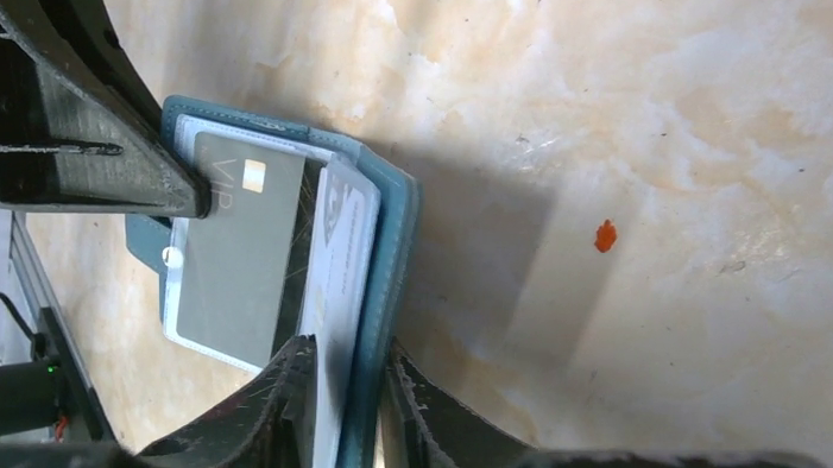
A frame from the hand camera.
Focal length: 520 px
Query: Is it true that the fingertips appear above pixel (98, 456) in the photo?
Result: yep
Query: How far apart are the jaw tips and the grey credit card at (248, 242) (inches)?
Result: 3 inches
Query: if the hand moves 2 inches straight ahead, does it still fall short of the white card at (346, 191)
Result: nope
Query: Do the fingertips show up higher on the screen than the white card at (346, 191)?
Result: nope
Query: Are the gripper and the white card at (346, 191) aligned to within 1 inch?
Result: nope
